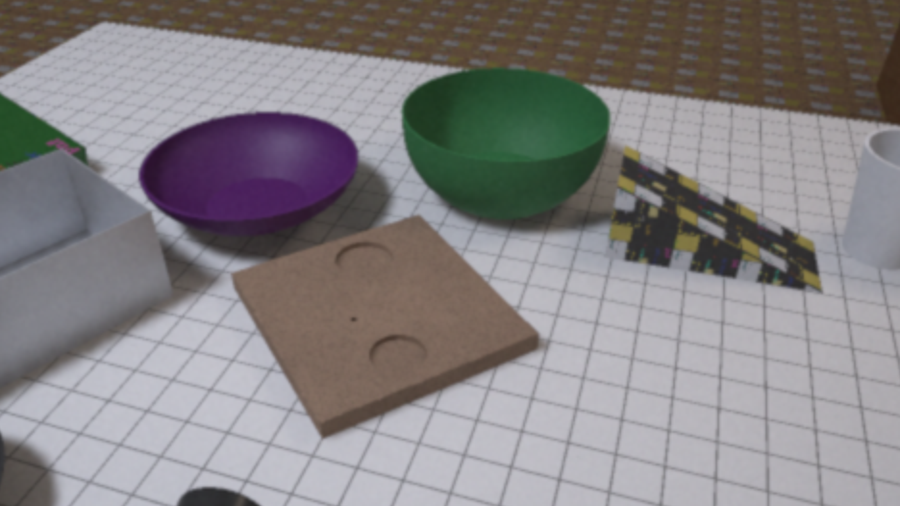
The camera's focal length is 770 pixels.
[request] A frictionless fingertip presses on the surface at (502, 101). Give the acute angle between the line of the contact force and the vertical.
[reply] approximately 76°
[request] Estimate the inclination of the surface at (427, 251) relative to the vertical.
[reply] approximately 90°
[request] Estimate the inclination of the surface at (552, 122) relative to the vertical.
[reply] approximately 24°
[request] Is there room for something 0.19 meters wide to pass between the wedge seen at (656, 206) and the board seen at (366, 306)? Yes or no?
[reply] no
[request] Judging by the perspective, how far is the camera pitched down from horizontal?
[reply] approximately 36°
